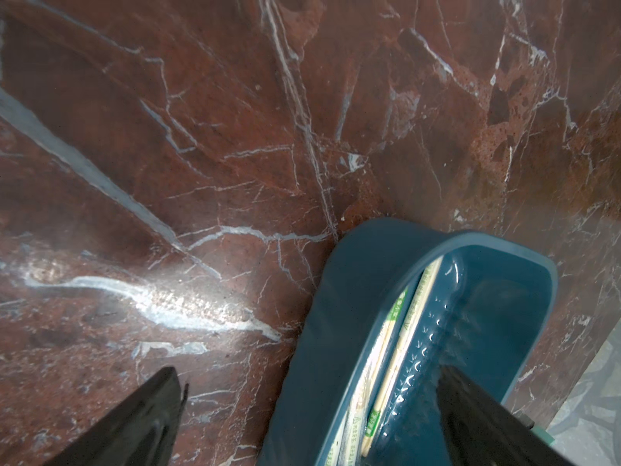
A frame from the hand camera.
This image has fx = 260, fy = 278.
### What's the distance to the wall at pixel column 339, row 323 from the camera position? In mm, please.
139

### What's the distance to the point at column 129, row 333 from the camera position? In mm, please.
130

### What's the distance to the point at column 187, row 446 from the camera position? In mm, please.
167

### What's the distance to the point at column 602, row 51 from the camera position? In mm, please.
226

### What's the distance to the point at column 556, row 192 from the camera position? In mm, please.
269

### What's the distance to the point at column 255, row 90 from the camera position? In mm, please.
120

